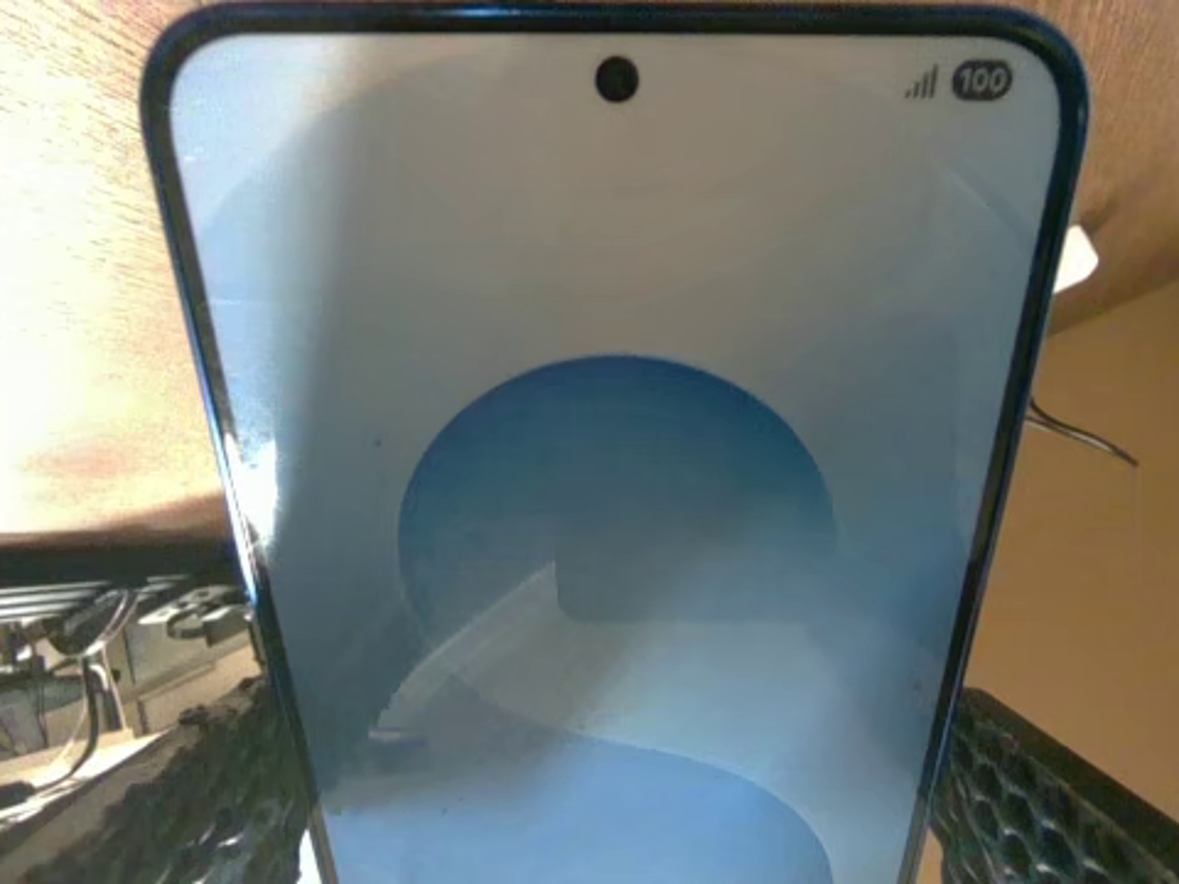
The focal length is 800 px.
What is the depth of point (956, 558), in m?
0.080
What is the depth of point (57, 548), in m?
0.406
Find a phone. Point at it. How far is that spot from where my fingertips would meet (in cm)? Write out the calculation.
Where the fingertips would meet: at (629, 726), depth ≈ 9.5 cm
Phone: at (617, 254), depth ≈ 6.7 cm
Forward = object depth − fingertip depth = 6.7 − 9.5 = -2.8 cm
Right of the fingertips ≈ -0.1 cm
Down from the fingertips ≈ -5.0 cm
Total distance = √(forward² + right² + down²) = √((-2.8)² + (-0.1)² + (-5.0)²) = 5.7 cm
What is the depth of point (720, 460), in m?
0.075
